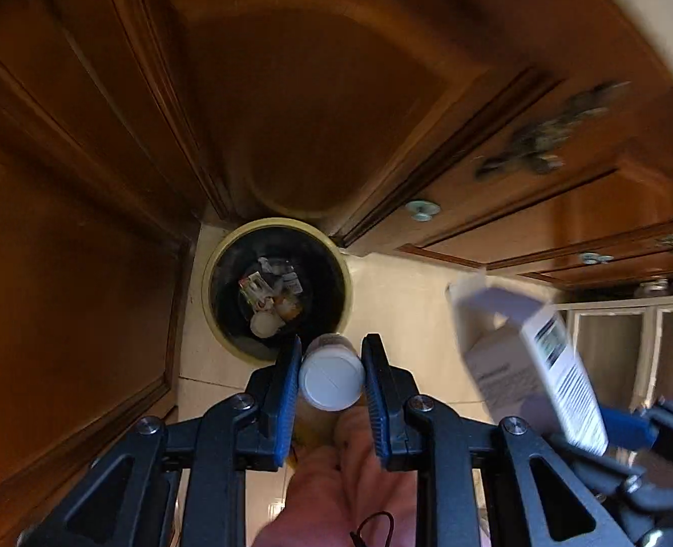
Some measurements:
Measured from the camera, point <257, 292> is twenty-six inches away.
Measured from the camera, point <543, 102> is five inches away.
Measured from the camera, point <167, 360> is twenty-one inches away.
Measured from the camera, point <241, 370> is twenty-seven inches away.
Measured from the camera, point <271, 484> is twenty-six inches away.
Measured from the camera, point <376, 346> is four inches away.
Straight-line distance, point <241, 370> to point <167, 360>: seven inches.
